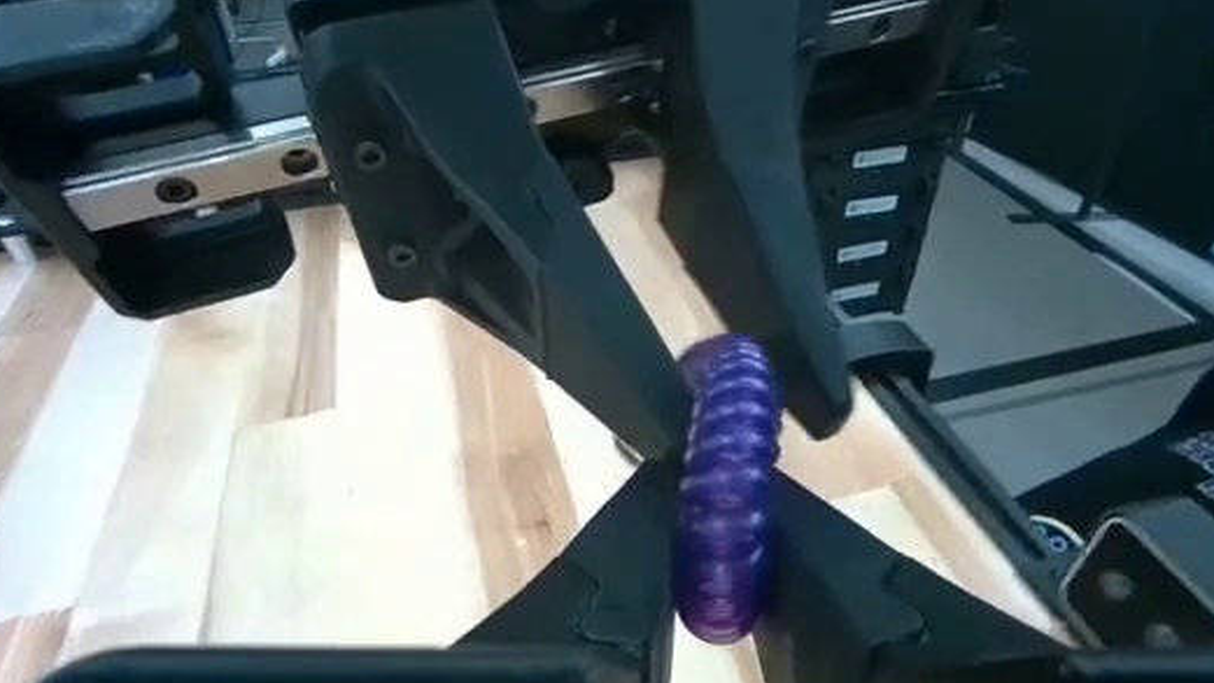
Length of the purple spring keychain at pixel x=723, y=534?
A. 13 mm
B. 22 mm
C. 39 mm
C
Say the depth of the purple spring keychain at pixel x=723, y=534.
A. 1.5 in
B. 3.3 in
B
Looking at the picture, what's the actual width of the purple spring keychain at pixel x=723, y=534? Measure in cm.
1.0 cm
